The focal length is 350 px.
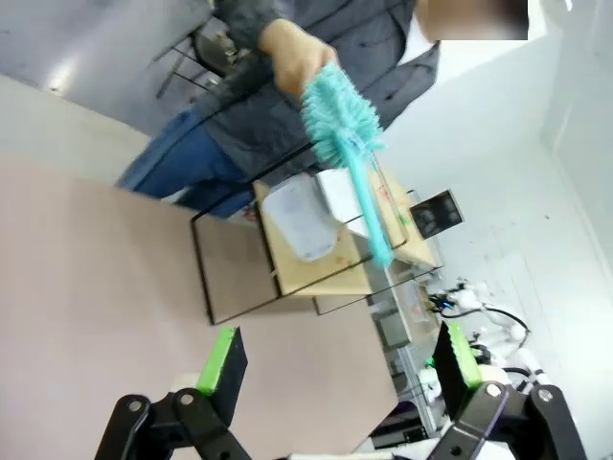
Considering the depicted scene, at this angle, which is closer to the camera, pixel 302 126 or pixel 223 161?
pixel 302 126

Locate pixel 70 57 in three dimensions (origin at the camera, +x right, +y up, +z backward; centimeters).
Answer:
(-138.5, 103.7, -150.0)

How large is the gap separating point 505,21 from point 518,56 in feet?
6.29

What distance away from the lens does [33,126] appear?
119.5 centimetres

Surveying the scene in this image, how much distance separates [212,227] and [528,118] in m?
3.31

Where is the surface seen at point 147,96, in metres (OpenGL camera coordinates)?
(-1.067, 0.927, -2.017)

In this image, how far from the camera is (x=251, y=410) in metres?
0.56

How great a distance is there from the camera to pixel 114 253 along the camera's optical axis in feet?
1.51

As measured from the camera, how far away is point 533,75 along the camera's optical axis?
7.024ft

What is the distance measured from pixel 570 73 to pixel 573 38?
37.0 centimetres

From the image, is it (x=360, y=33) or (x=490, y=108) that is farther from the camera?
(x=490, y=108)

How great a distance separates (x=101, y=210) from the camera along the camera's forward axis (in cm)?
46.7

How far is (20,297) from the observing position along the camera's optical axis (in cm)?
30.6

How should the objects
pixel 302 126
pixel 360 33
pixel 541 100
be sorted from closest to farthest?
1. pixel 360 33
2. pixel 302 126
3. pixel 541 100

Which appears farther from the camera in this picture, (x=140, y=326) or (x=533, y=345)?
(x=533, y=345)

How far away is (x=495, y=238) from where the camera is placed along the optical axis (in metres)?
3.35

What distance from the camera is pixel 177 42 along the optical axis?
219.2cm

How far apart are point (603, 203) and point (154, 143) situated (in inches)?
133.83

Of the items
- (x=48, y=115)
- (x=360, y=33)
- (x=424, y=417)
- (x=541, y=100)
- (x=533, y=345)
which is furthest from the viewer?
(x=533, y=345)

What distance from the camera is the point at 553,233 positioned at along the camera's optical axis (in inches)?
117.48

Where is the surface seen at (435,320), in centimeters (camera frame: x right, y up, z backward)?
(98.5, -65.4, -249.9)

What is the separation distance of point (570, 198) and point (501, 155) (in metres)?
0.93

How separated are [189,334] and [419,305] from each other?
2.05 meters
